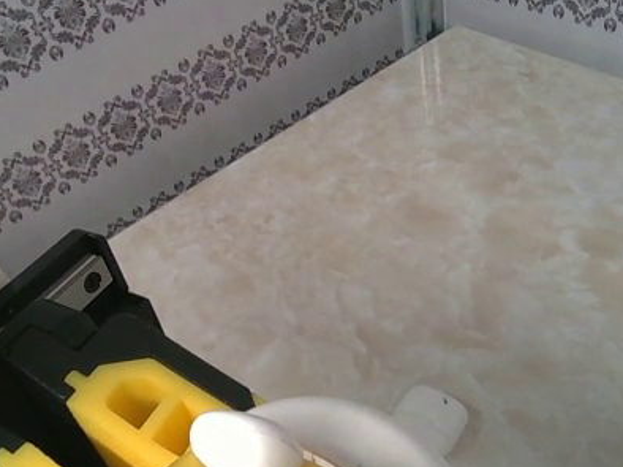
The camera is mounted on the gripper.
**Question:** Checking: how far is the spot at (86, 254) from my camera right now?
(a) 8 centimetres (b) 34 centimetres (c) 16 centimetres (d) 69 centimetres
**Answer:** c

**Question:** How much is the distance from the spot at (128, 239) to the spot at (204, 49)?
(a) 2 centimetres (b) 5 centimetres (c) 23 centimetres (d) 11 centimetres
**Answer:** c

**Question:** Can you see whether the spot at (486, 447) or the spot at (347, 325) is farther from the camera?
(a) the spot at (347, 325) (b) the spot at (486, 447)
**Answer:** a

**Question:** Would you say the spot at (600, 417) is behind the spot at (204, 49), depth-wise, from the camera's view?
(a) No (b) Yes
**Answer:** a

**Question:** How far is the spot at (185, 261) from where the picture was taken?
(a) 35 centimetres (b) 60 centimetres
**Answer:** b

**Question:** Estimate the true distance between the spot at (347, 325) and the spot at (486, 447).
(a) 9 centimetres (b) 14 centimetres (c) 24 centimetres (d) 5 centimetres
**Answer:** b

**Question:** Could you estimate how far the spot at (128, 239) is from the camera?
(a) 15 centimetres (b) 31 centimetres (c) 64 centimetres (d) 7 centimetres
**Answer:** c

